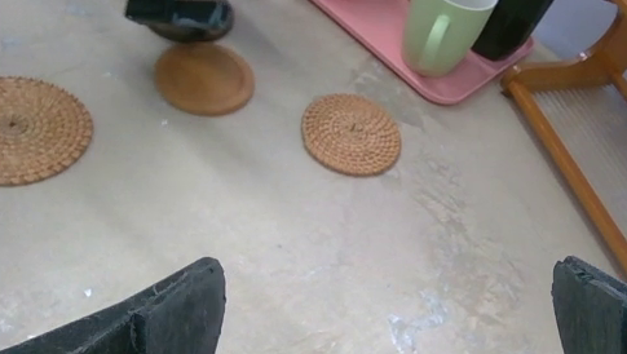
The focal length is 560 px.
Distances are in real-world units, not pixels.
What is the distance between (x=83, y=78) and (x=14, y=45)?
6.5 cm

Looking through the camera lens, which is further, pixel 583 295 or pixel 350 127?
pixel 350 127

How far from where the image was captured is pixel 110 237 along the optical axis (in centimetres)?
43.5

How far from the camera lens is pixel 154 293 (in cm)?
11.7

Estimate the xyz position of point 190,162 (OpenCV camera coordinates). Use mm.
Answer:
(-100, -12, 489)

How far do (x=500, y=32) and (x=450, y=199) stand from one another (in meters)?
0.224

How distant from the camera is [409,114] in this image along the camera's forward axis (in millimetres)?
579

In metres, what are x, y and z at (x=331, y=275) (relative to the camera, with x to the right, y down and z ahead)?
(0.016, 0.079, 0.448)

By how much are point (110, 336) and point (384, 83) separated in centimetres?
53.1

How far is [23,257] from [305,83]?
29.2 centimetres

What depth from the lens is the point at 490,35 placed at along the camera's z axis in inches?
24.59

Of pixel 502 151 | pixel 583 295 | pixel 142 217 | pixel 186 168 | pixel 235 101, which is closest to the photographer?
pixel 583 295

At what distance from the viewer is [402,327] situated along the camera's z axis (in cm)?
43.1

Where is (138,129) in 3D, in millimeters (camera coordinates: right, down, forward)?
(-144, -39, 500)

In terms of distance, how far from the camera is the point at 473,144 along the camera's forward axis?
0.572 meters

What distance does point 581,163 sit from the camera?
0.572m

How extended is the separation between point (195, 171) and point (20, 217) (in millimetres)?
129

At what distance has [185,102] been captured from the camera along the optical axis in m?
0.526

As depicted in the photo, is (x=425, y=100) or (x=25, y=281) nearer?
(x=25, y=281)

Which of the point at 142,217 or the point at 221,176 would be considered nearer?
the point at 142,217

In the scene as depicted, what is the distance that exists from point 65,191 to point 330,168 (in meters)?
0.211

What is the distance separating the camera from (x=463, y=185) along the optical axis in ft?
1.750

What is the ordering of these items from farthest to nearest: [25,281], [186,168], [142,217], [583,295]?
[186,168] → [142,217] → [25,281] → [583,295]
